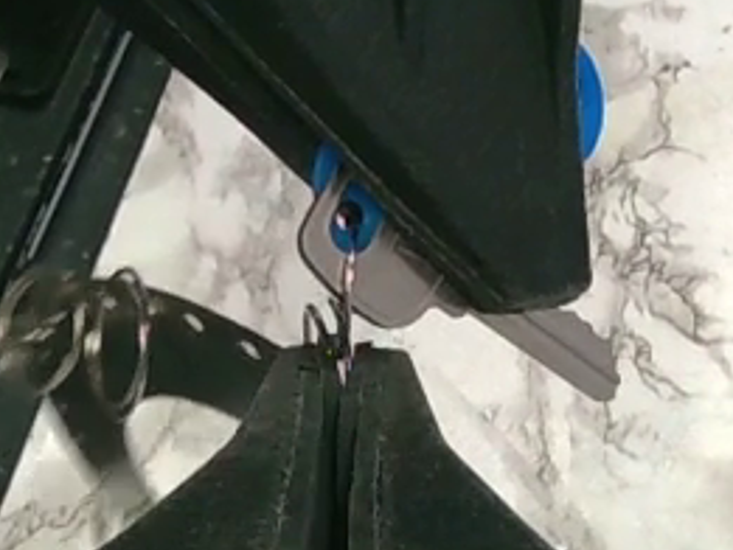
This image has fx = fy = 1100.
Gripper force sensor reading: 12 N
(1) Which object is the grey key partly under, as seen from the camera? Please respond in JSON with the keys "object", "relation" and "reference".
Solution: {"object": "grey key", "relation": "partly under", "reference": "large black object"}
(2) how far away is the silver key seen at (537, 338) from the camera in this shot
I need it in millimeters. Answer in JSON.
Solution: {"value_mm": 145}
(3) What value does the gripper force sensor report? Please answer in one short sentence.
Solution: The gripper force sensor reports 12 N.
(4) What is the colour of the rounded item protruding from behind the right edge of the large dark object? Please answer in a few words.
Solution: Bright blue
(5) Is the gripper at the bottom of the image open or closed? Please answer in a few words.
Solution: Closed, or nearly so
